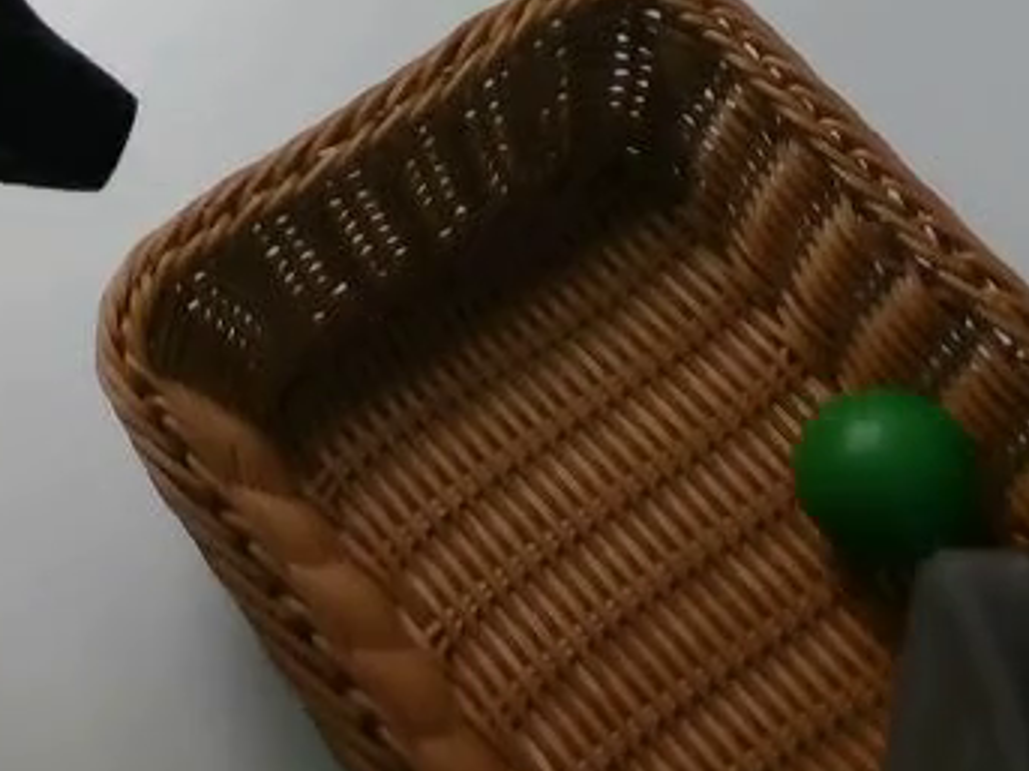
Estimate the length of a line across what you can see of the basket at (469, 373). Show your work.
Real size ≈ 19.2 cm
Edges: (312, 712), (993, 258)
Size in pixels = √((993 − 312)² + (712 − 258)²) = 818 px
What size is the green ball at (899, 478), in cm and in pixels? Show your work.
Real size ≈ 4.4 cm
Edges: (796, 491), (980, 468)
Size in pixels = √((980 − 796)² + (491 − 468)²) = 185 px
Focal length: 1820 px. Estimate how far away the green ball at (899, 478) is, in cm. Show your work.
Depth = focal length × real size ÷ size in pixels = 1820 × 4.4 ÷ 185 = 43.3 cm
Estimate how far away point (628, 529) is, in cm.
47.8
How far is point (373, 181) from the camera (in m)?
0.480
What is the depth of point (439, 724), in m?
0.430
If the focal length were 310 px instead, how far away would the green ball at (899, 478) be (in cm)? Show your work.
Depth = focal length × real size ÷ size in pixels = 310 × 4.4 ÷ 185 = 7.4 cm
